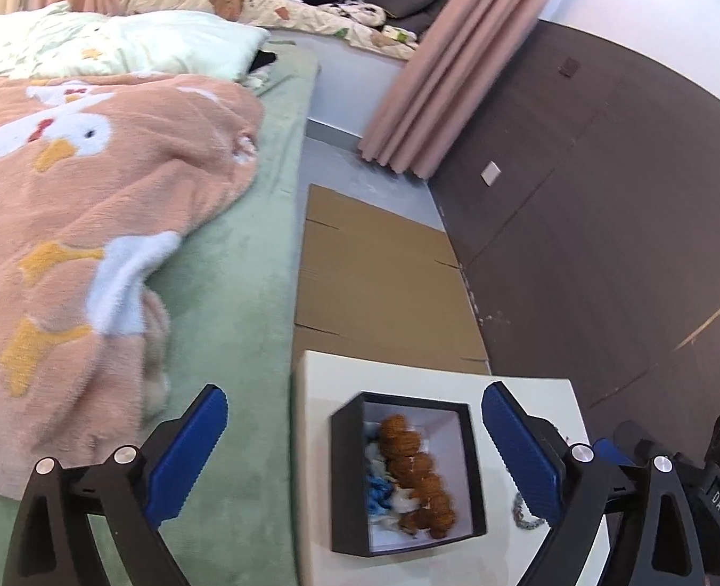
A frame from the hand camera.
Q1. How much distance separates the camera from the dark wall at (x=619, y=194)? Measure in mm.
A1. 720 mm

Q2. Give the depth of point (x=427, y=518) relative to the camera. Measure in mm.
A2. 204 mm

Q3. Tell me which of the cream table at (x=438, y=380) and point (x=393, y=112) sits nearer to the lens.
A3. the cream table at (x=438, y=380)

